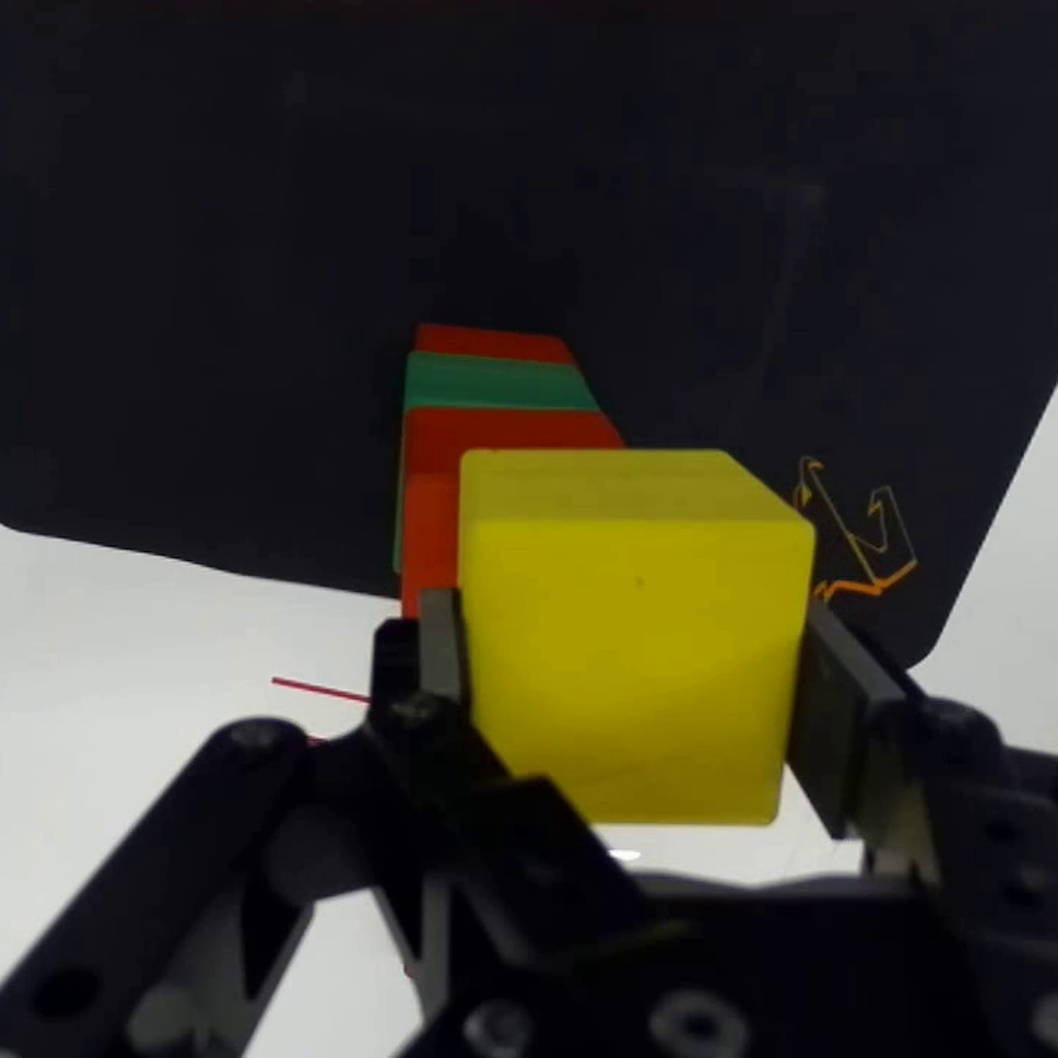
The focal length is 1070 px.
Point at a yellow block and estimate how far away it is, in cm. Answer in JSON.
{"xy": [632, 548], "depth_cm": 15.4}
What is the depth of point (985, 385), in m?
0.371
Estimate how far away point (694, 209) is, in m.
0.344
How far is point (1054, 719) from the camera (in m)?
0.427
